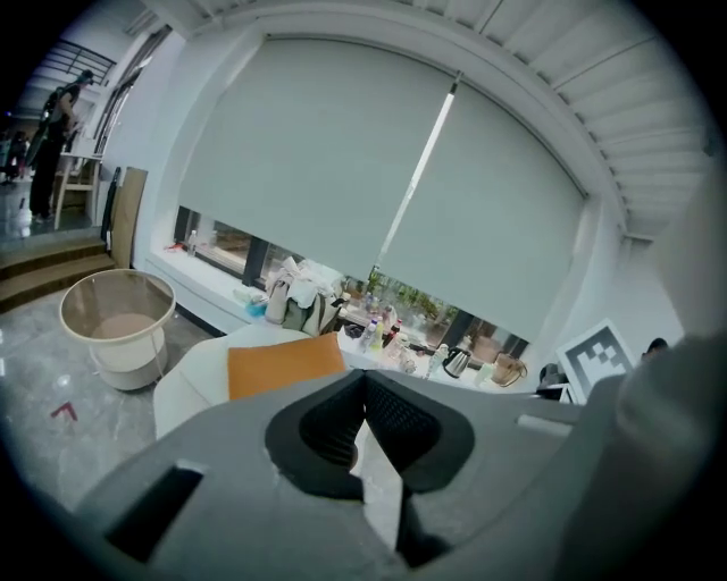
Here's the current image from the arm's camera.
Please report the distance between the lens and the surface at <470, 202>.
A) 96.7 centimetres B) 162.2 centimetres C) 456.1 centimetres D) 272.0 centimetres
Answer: A) 96.7 centimetres
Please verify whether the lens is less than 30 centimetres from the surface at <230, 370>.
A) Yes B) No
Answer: B) No
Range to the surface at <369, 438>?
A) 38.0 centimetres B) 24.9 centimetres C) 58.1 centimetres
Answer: C) 58.1 centimetres
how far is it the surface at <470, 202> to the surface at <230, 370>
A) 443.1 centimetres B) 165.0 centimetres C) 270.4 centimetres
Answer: B) 165.0 centimetres
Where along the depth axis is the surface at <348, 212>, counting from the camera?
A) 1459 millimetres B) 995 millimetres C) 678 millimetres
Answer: B) 995 millimetres
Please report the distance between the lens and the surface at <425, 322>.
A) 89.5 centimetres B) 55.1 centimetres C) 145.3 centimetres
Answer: C) 145.3 centimetres
